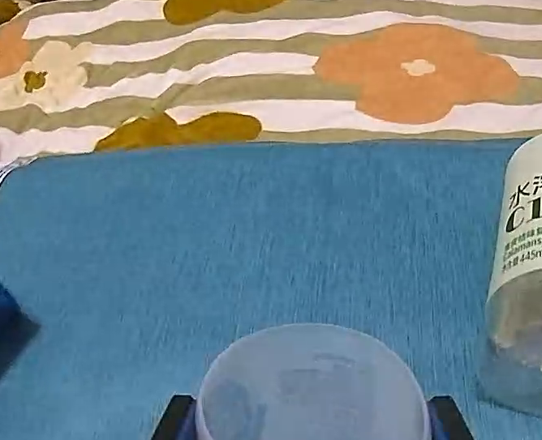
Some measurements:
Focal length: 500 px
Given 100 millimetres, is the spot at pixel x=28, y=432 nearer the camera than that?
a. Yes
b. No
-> b.
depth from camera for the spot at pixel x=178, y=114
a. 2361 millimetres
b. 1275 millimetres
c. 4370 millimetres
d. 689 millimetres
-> d.
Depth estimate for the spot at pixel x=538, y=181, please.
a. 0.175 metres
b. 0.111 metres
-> a.
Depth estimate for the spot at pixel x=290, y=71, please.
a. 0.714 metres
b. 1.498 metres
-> a.
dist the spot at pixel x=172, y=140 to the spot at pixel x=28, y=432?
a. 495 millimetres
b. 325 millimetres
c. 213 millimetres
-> a.
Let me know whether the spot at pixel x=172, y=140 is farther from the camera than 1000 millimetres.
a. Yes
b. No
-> b.
